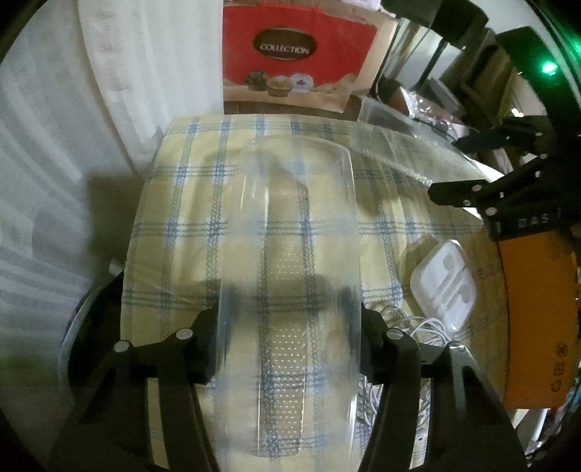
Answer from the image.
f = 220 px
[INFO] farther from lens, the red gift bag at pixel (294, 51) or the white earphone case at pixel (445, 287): the red gift bag
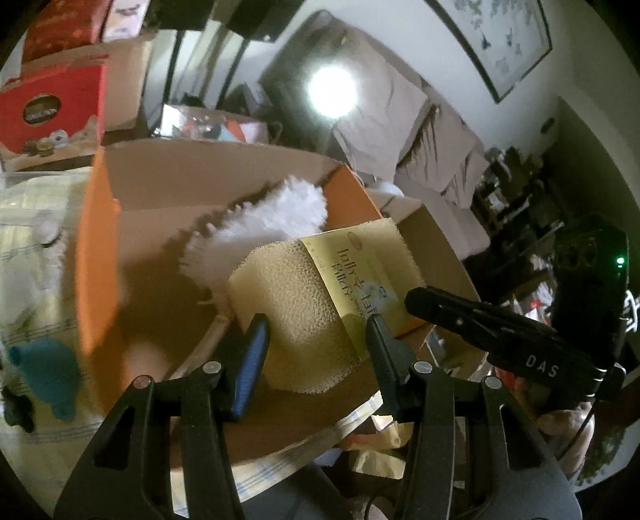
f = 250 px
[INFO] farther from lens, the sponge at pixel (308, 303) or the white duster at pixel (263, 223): the white duster
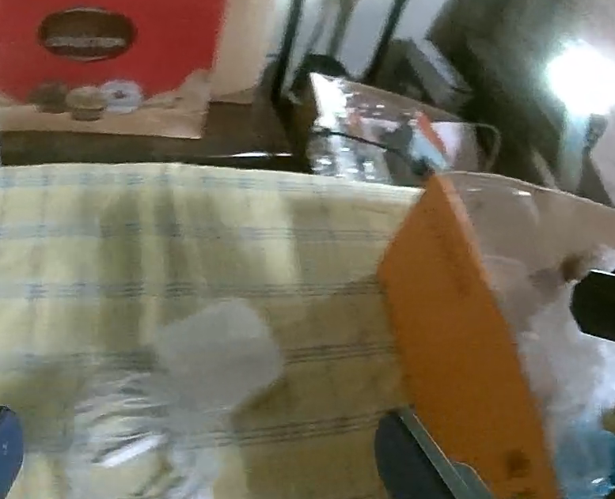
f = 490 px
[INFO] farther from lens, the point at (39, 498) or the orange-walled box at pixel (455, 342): the orange-walled box at pixel (455, 342)
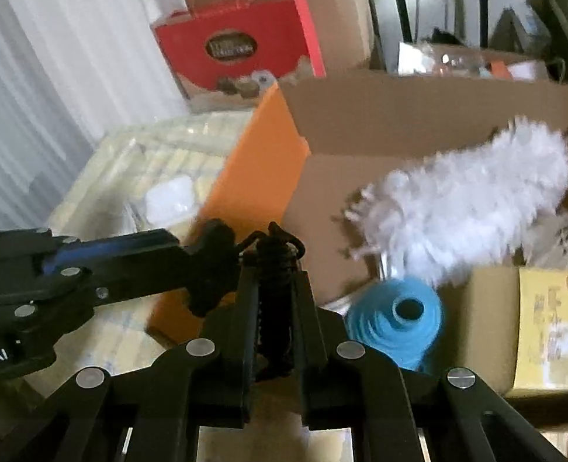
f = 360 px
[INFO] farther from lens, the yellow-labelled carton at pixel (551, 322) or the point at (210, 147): the point at (210, 147)
